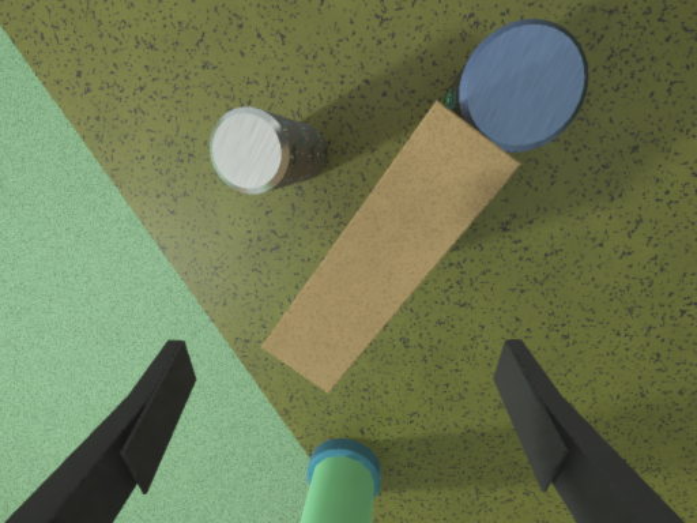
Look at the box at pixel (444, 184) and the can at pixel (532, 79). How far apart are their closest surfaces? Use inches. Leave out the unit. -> 0.4
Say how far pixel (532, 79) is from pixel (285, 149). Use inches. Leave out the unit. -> 6.0
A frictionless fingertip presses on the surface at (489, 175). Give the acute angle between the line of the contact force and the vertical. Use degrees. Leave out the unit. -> 0
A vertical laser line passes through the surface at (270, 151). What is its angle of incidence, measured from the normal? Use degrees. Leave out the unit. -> 0
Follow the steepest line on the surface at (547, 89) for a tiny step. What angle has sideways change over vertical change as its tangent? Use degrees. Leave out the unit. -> 90
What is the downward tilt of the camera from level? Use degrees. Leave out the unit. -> 72
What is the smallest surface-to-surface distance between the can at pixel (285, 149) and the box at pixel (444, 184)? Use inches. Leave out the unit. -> 2.0
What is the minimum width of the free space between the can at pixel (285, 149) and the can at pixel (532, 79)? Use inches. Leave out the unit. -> 4.2
